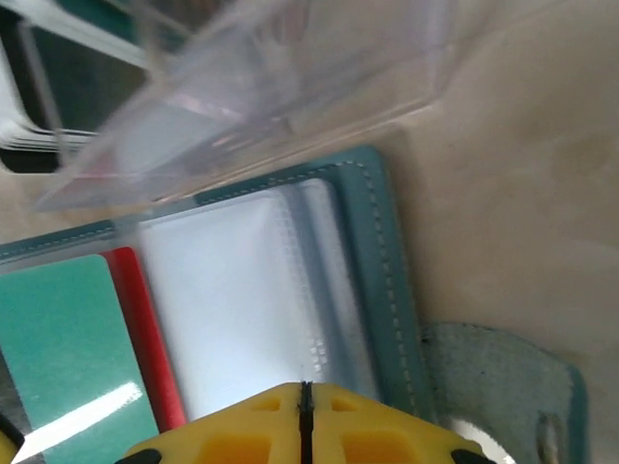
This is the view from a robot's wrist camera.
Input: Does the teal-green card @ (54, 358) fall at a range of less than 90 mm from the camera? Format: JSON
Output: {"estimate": false}
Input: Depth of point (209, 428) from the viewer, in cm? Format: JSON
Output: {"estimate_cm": 6.9}
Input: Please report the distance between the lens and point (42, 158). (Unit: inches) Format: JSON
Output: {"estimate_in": 2.8}
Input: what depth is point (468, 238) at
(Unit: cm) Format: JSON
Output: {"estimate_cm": 8.7}
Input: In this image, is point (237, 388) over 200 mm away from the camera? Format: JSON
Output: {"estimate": false}
